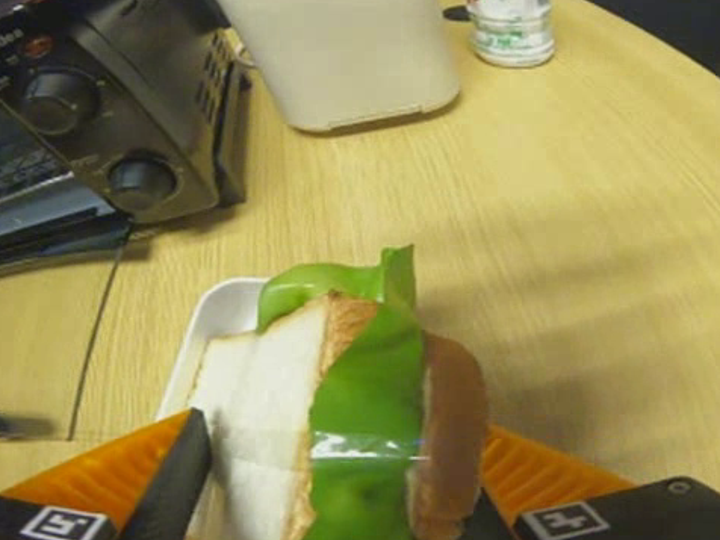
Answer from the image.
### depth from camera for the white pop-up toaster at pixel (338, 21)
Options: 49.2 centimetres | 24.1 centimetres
24.1 centimetres

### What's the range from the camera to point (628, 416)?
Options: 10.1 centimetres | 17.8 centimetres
17.8 centimetres

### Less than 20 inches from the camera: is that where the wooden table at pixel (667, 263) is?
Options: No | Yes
Yes

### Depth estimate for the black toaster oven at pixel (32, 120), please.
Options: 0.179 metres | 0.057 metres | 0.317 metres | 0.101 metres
0.179 metres

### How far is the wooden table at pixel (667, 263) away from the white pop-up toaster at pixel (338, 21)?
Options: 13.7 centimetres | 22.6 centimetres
22.6 centimetres

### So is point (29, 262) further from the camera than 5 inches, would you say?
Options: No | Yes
Yes

